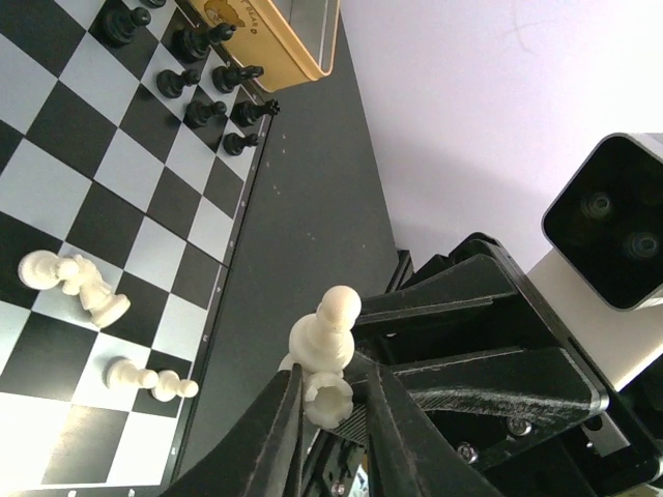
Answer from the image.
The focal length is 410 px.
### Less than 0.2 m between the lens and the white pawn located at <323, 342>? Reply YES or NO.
YES.

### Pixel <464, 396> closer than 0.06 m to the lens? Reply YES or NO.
NO.

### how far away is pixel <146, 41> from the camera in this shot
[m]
0.220

